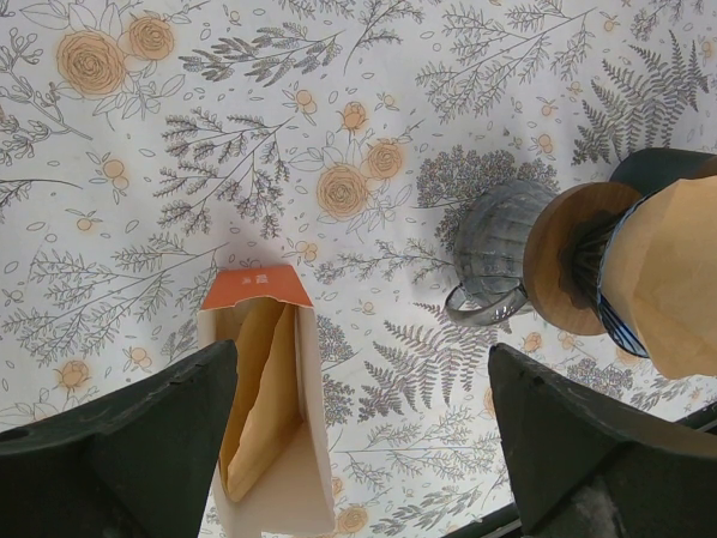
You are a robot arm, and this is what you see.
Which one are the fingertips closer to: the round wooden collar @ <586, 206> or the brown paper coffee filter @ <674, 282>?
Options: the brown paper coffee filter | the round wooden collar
the brown paper coffee filter
